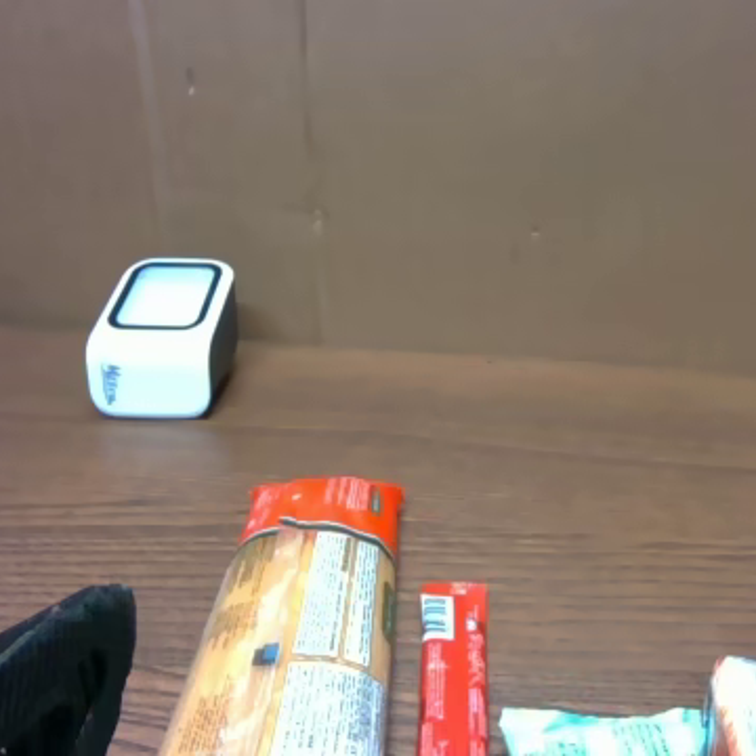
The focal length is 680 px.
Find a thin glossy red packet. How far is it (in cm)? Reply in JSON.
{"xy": [452, 723], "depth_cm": 27.3}
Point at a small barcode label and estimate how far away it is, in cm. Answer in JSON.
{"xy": [437, 605], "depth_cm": 33.8}
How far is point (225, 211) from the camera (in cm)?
60.8
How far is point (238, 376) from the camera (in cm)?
58.1
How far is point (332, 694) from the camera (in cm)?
26.0
